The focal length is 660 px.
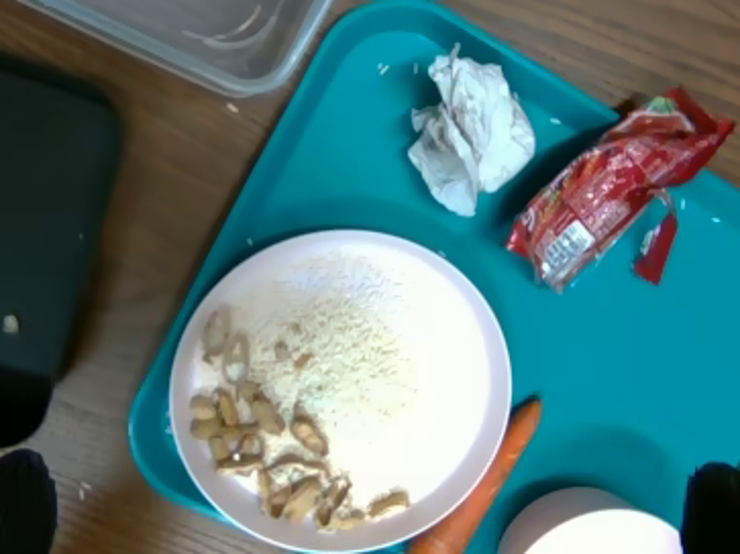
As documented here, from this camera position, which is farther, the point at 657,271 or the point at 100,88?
the point at 657,271

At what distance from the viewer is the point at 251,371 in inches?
14.32

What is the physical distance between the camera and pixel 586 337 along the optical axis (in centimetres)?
39.4

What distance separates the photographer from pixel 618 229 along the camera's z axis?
1.216 ft

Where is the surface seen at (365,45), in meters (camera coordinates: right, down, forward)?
(-0.002, -0.122, 0.344)

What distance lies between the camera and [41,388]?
0.359 m

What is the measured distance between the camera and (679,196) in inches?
15.12

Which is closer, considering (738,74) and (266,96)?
(266,96)

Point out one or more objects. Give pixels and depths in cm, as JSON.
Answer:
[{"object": "teal tray", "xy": [675, 375], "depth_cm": 40.7}]

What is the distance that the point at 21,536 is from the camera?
88mm

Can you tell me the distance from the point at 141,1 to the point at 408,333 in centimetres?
22.2

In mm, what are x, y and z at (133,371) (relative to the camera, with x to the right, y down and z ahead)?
(-130, 52, 366)

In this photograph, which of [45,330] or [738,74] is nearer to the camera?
[45,330]

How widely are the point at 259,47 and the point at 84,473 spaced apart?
0.253 meters

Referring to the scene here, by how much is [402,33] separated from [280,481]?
25.5cm

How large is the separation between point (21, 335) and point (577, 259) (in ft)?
1.001

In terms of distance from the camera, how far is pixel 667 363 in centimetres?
40.5

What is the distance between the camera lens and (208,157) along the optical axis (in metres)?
0.348
